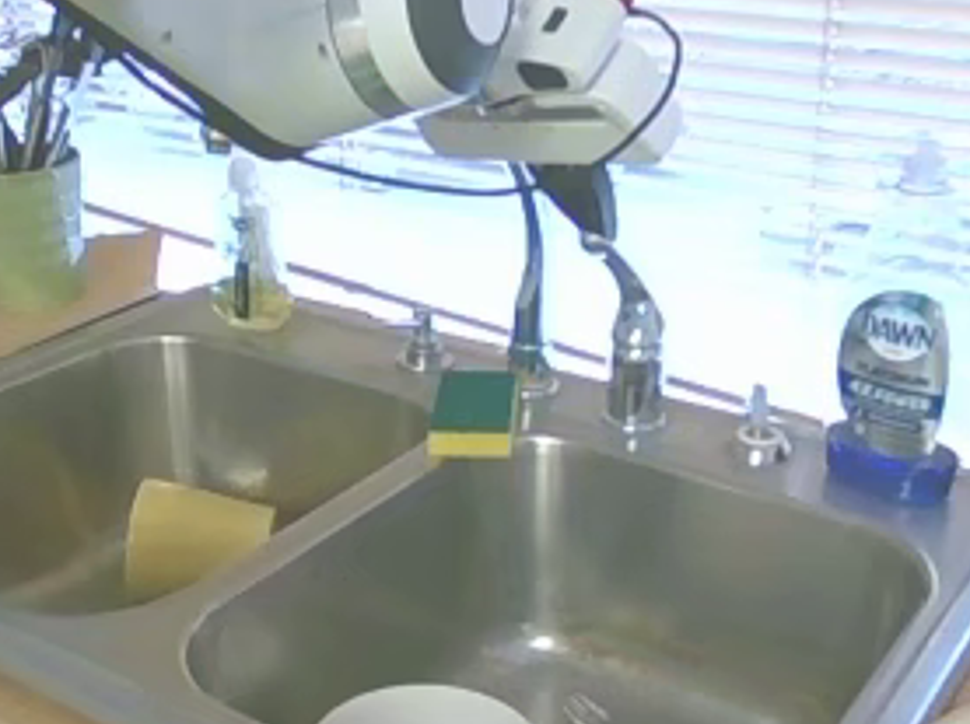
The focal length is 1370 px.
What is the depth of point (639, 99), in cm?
82.9
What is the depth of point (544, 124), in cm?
88.4
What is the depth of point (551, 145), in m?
0.899
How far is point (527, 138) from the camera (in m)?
0.907
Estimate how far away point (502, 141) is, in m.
0.926
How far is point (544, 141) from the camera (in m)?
0.900
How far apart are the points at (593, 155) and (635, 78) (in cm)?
7.0
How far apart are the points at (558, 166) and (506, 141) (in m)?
0.039
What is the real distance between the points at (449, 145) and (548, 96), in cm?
13.9
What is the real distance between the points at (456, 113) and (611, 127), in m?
0.128
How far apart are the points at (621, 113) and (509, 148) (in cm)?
12.3
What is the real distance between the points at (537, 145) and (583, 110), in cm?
6.0
